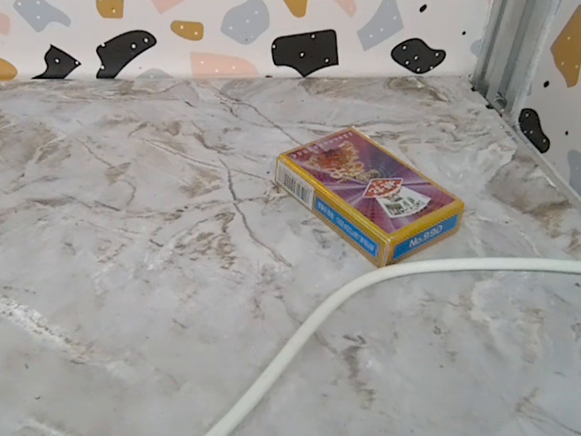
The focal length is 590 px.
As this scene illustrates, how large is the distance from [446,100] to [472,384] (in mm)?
254

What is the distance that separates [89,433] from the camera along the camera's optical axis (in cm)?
21.5

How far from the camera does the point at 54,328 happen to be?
0.251 metres

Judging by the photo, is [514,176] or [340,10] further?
[340,10]

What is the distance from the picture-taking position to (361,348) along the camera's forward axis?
26.1cm

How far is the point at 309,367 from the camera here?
0.250 metres

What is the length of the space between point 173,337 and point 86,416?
0.049 metres

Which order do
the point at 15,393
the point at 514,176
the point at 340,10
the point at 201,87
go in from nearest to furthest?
the point at 15,393 → the point at 514,176 → the point at 201,87 → the point at 340,10

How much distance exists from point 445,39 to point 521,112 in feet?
0.286

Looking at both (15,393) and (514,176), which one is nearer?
(15,393)

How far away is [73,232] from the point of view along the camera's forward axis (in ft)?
0.986

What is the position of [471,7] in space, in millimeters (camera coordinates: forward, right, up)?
(509, 148, 162)

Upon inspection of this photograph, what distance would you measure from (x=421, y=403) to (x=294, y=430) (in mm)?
54

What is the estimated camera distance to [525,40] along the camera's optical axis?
0.498 metres

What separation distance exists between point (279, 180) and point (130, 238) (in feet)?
0.310

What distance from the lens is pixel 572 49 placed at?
46.4cm

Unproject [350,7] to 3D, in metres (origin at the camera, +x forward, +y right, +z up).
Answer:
(0.489, 0.046, 0.158)

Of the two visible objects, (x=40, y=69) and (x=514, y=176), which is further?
(x=40, y=69)

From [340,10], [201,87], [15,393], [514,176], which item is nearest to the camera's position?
[15,393]

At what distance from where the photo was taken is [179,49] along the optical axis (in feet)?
1.568

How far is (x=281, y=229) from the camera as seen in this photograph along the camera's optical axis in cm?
32.0

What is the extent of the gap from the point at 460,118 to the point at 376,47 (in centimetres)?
11.4

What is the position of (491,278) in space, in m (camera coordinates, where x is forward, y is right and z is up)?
(0.306, 0.099, -0.029)
